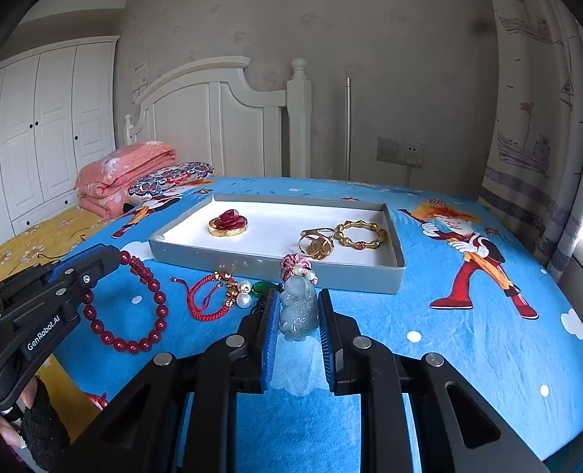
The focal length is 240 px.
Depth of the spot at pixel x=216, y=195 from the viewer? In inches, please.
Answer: ~15.6 inches
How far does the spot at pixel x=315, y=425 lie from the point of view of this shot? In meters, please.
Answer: ~0.108 meters
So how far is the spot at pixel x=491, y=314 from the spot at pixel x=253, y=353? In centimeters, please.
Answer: ~23.3 centimeters
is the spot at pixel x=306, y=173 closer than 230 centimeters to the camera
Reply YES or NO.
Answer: YES
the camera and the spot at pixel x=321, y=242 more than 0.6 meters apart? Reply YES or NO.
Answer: NO
